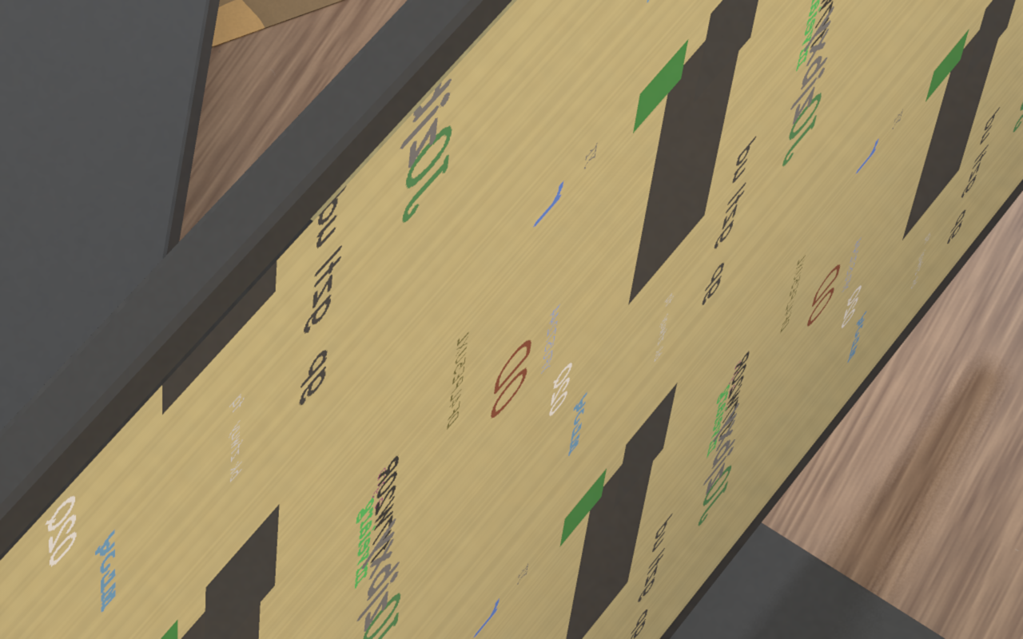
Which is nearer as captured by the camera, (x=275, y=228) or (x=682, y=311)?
(x=275, y=228)

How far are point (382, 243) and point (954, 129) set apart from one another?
31.6 centimetres

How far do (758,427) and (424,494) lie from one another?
20.8 centimetres

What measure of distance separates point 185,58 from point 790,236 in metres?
0.290

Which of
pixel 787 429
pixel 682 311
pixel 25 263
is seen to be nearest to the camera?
pixel 682 311

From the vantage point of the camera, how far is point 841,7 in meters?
0.688

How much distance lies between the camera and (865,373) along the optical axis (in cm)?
89.3

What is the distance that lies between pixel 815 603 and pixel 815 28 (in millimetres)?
297

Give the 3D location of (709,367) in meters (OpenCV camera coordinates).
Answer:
(0.038, 0.009, 0.751)

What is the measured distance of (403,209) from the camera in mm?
537

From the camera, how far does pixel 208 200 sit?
1015 mm

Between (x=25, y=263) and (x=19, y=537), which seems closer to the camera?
(x=19, y=537)

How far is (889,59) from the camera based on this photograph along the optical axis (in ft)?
2.432

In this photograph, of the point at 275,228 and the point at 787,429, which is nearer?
the point at 275,228

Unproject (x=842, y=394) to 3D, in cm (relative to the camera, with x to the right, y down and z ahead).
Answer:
(7.6, 1.7, 88.3)

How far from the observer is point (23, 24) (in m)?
1.002

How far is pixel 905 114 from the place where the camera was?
2.559 feet

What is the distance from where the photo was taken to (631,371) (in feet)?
2.296

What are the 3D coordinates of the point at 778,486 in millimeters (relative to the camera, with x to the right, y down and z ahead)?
(61, 38, 877)

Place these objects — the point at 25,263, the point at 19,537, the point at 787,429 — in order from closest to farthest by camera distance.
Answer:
1. the point at 19,537
2. the point at 787,429
3. the point at 25,263

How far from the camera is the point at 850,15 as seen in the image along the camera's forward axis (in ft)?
2.285

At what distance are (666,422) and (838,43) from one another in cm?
8.8
